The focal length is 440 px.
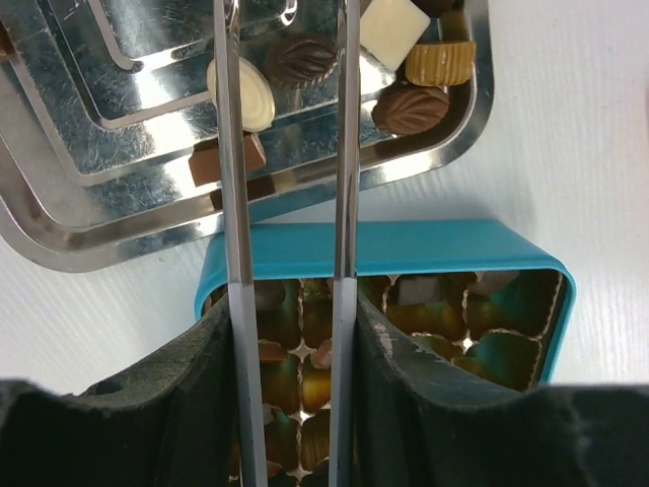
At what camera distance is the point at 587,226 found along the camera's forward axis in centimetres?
27.4

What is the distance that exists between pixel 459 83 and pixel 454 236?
0.248 ft

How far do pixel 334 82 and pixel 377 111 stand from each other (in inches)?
1.02

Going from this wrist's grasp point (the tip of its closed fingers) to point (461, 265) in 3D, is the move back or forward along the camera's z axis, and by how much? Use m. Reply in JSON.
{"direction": "forward", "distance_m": 0.056}

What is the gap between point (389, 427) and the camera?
75mm

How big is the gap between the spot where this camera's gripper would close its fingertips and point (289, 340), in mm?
77

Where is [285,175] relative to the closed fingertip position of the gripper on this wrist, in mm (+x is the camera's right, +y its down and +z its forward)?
(-10, -55, 82)

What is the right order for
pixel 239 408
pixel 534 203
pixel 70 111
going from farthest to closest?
1. pixel 534 203
2. pixel 70 111
3. pixel 239 408

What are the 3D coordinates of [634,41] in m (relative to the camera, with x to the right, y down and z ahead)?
(0.160, -0.105, 0.234)

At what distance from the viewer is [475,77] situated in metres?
0.218

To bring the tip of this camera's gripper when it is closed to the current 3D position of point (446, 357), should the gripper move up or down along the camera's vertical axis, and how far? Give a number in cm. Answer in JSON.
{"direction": "down", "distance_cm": 4.3}

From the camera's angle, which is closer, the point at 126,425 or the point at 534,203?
the point at 126,425

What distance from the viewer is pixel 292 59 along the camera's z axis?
0.198 m

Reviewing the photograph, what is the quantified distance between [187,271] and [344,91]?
0.160m

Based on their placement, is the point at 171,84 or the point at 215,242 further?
the point at 215,242

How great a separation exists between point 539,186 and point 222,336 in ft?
0.730

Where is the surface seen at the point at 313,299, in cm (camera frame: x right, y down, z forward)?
(-0.6, 2.9, 22.7)

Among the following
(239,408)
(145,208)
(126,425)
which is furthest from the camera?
(145,208)

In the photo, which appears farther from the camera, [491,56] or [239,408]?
[491,56]

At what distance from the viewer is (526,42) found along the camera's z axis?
226 mm

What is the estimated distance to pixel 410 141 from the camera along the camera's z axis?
0.231m

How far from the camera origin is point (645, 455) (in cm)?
3.2

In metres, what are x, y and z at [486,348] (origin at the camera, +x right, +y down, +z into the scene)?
(0.093, 0.061, 0.258)

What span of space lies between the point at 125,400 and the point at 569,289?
0.704 feet

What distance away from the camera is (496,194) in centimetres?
25.7

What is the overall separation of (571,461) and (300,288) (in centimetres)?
19.5

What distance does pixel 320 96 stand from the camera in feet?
0.721
